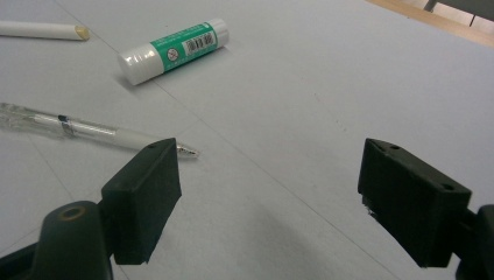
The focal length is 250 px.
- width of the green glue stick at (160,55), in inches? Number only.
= 1.0
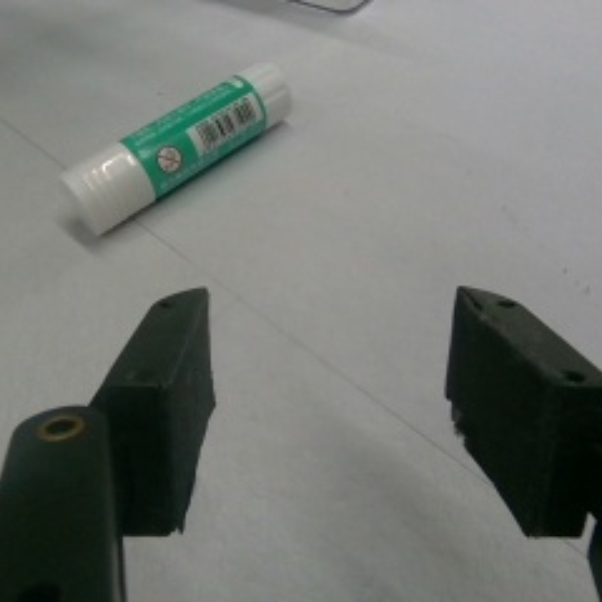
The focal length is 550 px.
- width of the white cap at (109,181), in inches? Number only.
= 1.0
